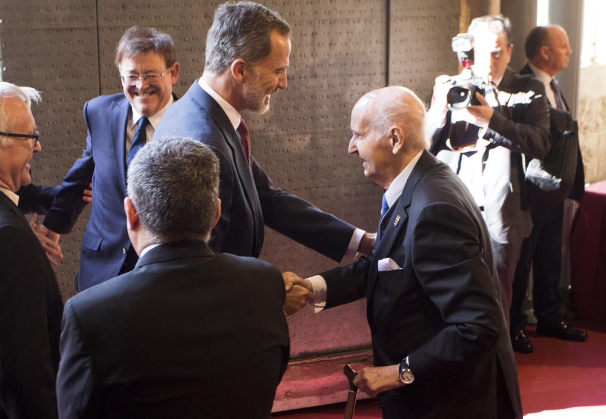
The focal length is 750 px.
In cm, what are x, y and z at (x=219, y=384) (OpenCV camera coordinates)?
(-18, 38, 163)

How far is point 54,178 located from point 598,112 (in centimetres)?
449

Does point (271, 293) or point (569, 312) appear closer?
point (271, 293)

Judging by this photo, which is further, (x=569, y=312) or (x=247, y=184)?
(x=569, y=312)

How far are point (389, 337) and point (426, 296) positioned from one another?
0.20 meters

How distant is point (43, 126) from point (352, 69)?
5.75 feet

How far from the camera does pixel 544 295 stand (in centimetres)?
521

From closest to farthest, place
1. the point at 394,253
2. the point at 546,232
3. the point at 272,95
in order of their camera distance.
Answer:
the point at 394,253
the point at 272,95
the point at 546,232

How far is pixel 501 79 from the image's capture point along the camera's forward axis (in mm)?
4512

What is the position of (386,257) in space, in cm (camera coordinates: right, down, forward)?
(27, 15, 238)

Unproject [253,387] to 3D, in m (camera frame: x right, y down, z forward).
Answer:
(-0.11, 0.40, 1.68)

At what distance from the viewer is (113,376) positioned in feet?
5.11

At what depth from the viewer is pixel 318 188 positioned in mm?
4406

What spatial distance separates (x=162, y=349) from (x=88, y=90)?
8.27ft

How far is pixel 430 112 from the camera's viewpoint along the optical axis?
170 inches

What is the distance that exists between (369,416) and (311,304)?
156 cm

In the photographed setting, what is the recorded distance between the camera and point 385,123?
2416 millimetres

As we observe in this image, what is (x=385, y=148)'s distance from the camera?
2.42 meters

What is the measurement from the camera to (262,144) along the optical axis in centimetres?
424

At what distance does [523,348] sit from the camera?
16.2ft

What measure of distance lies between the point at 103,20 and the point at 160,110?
71cm

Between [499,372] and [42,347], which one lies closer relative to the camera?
[42,347]

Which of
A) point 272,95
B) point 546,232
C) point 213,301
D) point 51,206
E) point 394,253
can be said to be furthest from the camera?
point 546,232
